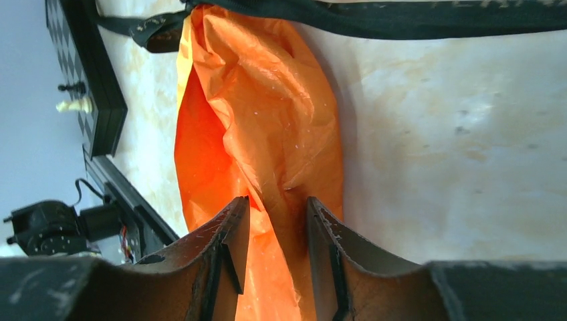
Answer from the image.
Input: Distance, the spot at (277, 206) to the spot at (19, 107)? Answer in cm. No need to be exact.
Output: 76cm
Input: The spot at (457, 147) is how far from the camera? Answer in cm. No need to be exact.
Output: 12cm
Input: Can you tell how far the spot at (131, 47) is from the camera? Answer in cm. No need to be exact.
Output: 38cm
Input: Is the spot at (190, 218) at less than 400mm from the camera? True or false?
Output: True
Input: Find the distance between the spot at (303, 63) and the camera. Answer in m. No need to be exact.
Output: 0.15m
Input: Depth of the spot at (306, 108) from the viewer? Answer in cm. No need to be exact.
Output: 15cm
